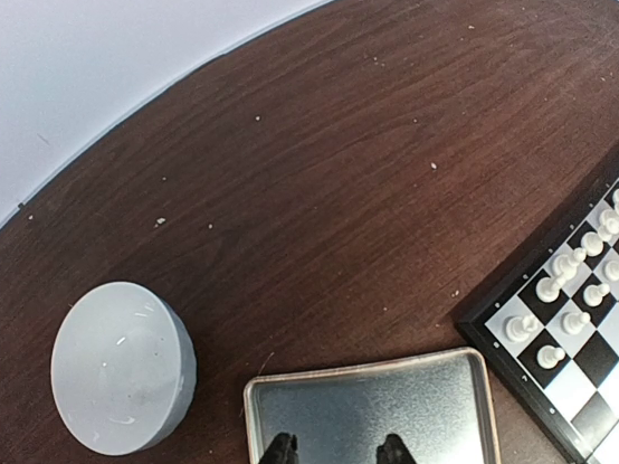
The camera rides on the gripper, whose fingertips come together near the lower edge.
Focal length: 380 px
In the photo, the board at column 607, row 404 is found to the right of the gripper.
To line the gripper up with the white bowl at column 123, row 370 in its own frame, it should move 16.5 cm left and 9.8 cm down.
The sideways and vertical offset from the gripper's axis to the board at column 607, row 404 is 19.4 cm right and 9.5 cm down.
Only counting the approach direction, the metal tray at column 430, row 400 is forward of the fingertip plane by 11.7 cm.
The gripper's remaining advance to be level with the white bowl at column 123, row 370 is 12.8 cm.
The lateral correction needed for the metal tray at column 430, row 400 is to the right.
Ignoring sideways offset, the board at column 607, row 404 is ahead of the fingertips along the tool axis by 8.3 cm.
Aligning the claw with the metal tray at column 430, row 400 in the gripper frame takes 6.5 cm right and 10.5 cm down.
